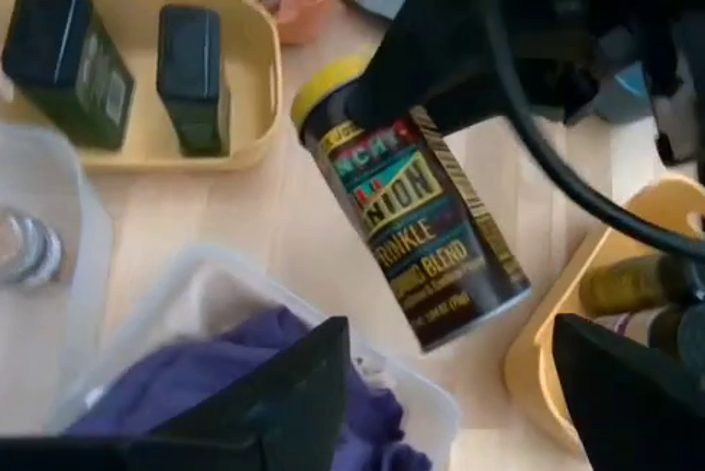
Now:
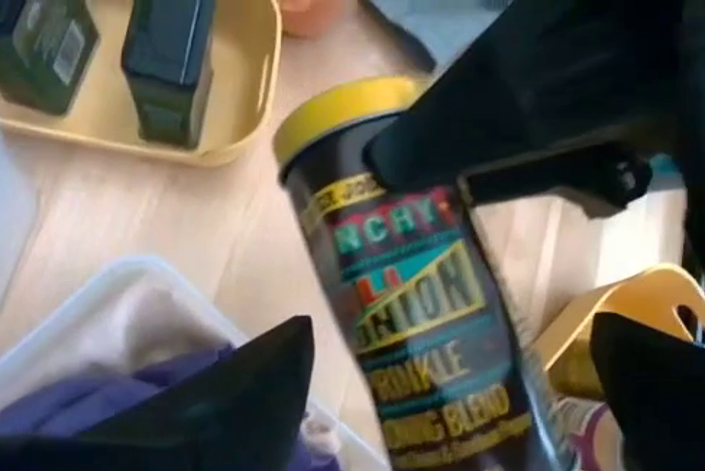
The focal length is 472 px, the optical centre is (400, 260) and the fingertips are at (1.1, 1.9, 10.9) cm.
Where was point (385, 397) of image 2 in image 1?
[388, 264]
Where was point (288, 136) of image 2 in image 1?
[297, 107]
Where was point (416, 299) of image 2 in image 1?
[393, 195]
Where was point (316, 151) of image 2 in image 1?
[316, 114]
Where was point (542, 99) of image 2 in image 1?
[449, 42]
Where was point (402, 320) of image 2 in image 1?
[387, 211]
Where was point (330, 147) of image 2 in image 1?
[324, 109]
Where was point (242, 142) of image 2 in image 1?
[264, 137]
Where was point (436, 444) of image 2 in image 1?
[421, 285]
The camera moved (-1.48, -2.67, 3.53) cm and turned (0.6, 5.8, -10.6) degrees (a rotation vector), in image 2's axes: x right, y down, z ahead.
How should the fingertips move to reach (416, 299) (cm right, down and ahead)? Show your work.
Match in image 1: (393, 195)
Lens distortion: small
Without the rotation = (393, 195) rotated by (-0.6, -5.8, 10.6) degrees = (357, 195)
Parallax in y = 195 - 299 = -104 px
Pixels from centre = 195 - 260 = -65 px
Depth = (focal length · move down - pixels from centre · move ahead) / parallax = (472 · (-2.67) - (-65) · 3.53) / (-104) = (-1260.24 - (-229.45)) / (-104) = -1030.79 / (-104) = 9.9 cm
Right of the camera = (x - centre x) · depth / focal length = (416 - 400) · 9.9 / 472 = 0.3 cm
Down from the camera = (y - centre y) · depth / focal length = (299 - 260) · 9.9 / 472 = 0.8 cm
From the fingertips = (right, down, depth) - fingertips = (0.3, 0.8, 9.9) - (1.1, 1.9, 10.9) = (-0.8, -1.1, -1.0) cm
Between the fingers? maybe
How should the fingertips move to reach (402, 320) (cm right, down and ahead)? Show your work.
Match in image 1: (387, 211)
Lens distortion: small
Without the rotation = (387, 211) rotated by (-0.6, -5.8, 10.6) degrees = (348, 210)
Parallax in y = 210 - 320 = -110 px
Pixels from centre = 210 - 260 = -50 px
Depth = (focal length · move down - pixels from centre · move ahead) / parallax = (472 · (-2.67) - (-50) · 3.53) / (-110) = (-1260.24 - (-176.5)) / (-110) = -1083.74 / (-110) = 9.9 cm
Right of the camera = (x - centre x) · depth / focal length = (402 - 400) · 9.9 / 472 = 0.0 cm
Down from the camera = (y - centre y) · depth / focal length = (320 - 260) · 9.9 / 472 = 1.3 cm
From the fingertips = (right, down, depth) - fingertips = (0.0, 1.3, 9.9) - (1.1, 1.9, 10.9) = (-1.1, -0.6, -1.0) cm
Between the fingers? yes
